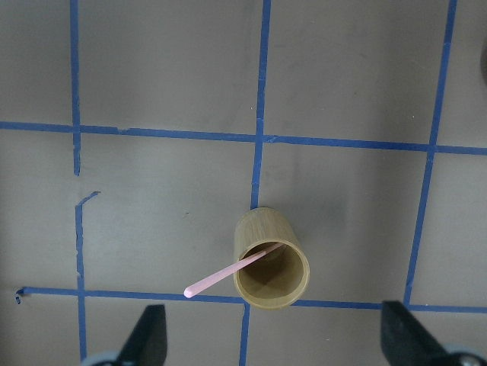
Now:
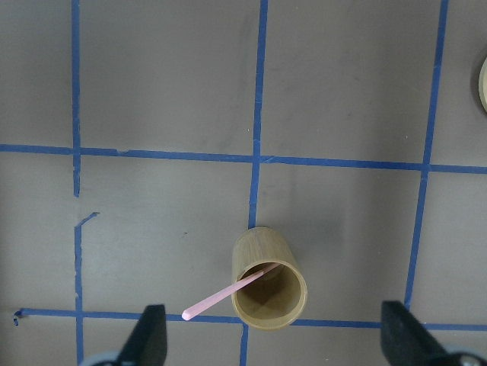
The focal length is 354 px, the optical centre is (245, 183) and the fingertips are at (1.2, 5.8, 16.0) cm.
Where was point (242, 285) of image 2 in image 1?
[244, 264]
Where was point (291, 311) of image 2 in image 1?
[292, 291]
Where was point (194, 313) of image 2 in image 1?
[196, 290]
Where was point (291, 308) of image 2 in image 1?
[293, 288]
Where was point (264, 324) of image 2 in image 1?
[266, 303]
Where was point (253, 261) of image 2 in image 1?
[256, 240]
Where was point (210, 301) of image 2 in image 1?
[212, 280]
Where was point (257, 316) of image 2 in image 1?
[259, 295]
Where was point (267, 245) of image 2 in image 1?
[270, 225]
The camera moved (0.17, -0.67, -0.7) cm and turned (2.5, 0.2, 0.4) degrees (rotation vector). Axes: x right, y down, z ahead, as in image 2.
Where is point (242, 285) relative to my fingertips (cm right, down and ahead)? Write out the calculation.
Same point in image 1: (244, 264)
Lens distortion: small
Without the rotation = (244, 264) rotated by (-2.5, -0.2, -0.4) degrees = (243, 280)
Parallax in y = 280 - 285 = -5 px, too small to triangulate
Estimated depth ≈ 37.9 cm
Right of the camera = (x - centre x) × depth / focal length = (242 - 245) × 37.9 / 354 = -0.3 cm
Down from the camera = (y - centre y) × depth / focal length = (285 - 183) × 37.9 / 354 = 10.9 cm
From the fingertips = (right, down, depth) - fingertips = (-0.3, 10.9, 37.9) - (1.2, 5.8, 16.0) = (-1.5, 5.1, 21.9) cm
Between the fingers? no
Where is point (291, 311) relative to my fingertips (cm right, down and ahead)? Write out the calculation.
Same point in image 1: (292, 291)
Lens distortion: small
Without the rotation = (292, 291) rotated by (-2.5, -0.2, -0.4) degrees = (292, 308)
Parallax in y = 308 - 311 = -3 px, too small to triangulate
Estimated depth ≈ 39.8 cm
Right of the camera = (x - centre x) × depth / focal length = (291 - 245) × 39.8 / 354 = 5.2 cm
Down from the camera = (y - centre y) × depth / focal length = (311 - 183) × 39.8 / 354 = 14.4 cm
From the fingertips = (right, down, depth) - fingertips = (5.2, 14.4, 39.8) - (1.2, 5.8, 16.0) = (4.0, 8.6, 23.8) cm
Between the fingers? no
